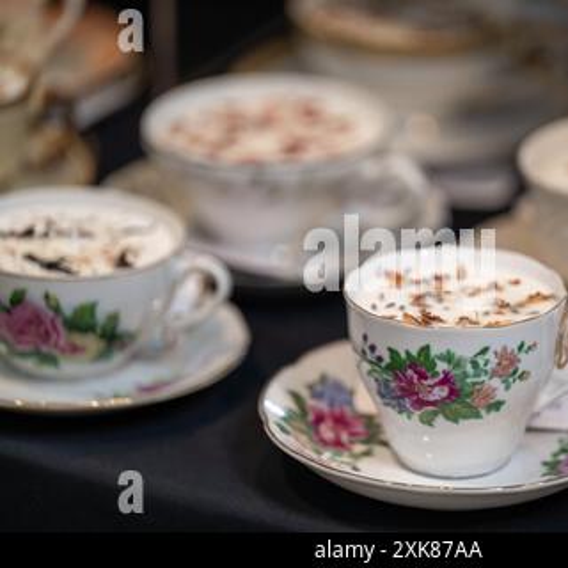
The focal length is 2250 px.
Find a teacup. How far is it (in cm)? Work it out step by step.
Location: (277, 155)
Endpoints: (142, 134), (419, 197)
Span in pixels = √((419 − 142)² + (197 − 134)²) = 284 px
True span ≈ 12.4 cm
Distance from the camera = focal length × true span ÷ span in pixels = 2250 × 12.4 ÷ 284 = 98.2 cm
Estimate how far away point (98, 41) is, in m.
1.142
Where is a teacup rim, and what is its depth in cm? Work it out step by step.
Location: (267, 165)
Endpoints: (139, 130), (398, 125)
Span in pixels = √((398 − 139)² + (130 − 125)²) = 259 px
True span ≈ 11.1 cm
Distance from the camera = focal length × true span ÷ span in pixels = 2250 × 11.1 ÷ 259 = 96.4 cm
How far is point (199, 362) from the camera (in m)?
0.882
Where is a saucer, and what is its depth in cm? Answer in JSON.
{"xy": [419, 490], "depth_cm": 78.3}
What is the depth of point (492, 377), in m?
0.784
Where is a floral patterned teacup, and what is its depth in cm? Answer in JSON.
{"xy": [465, 373], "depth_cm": 78.2}
